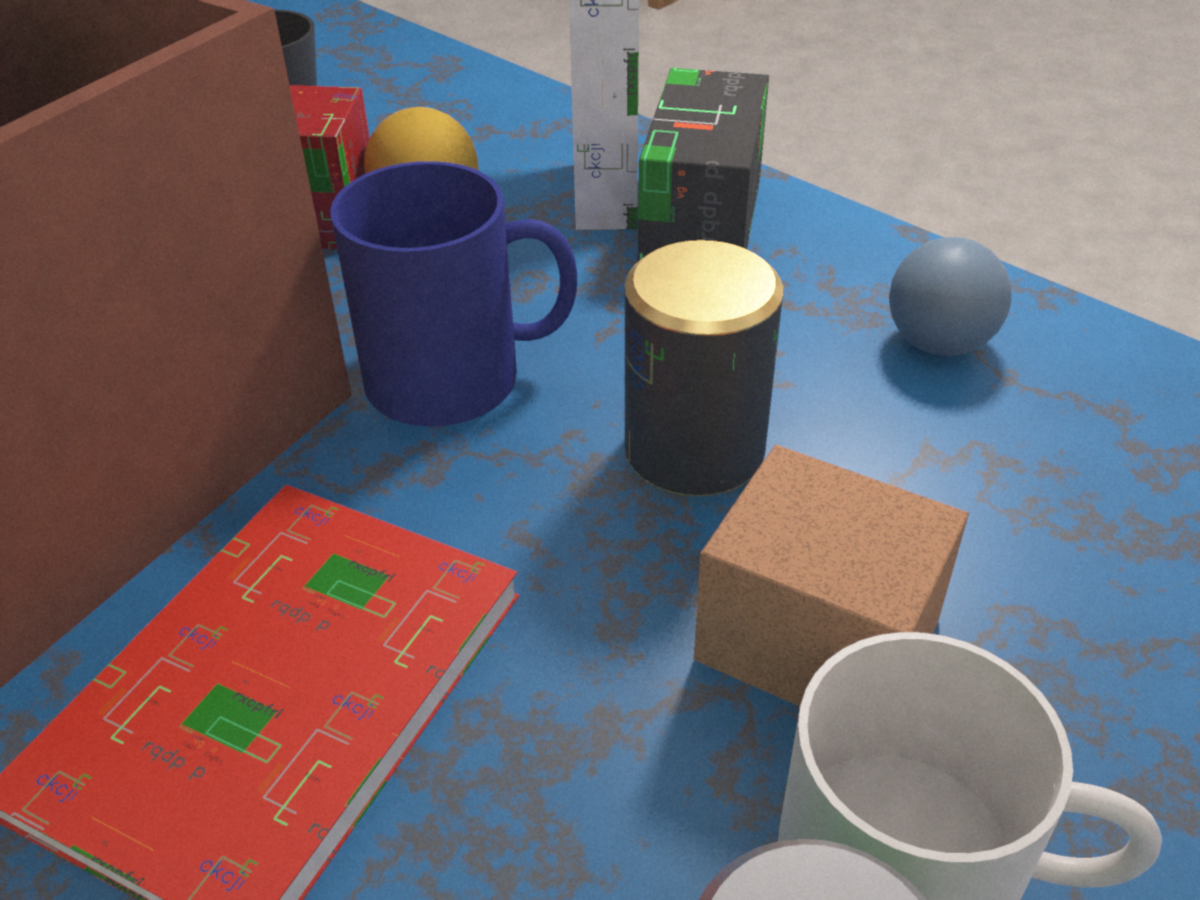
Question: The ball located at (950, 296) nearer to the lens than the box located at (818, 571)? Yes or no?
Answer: no

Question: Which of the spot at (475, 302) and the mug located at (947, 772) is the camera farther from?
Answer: the spot at (475, 302)

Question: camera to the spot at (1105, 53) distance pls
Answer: about 2.799 meters

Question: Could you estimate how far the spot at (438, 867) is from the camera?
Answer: about 0.454 meters

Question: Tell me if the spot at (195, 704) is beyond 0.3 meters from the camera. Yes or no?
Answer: yes

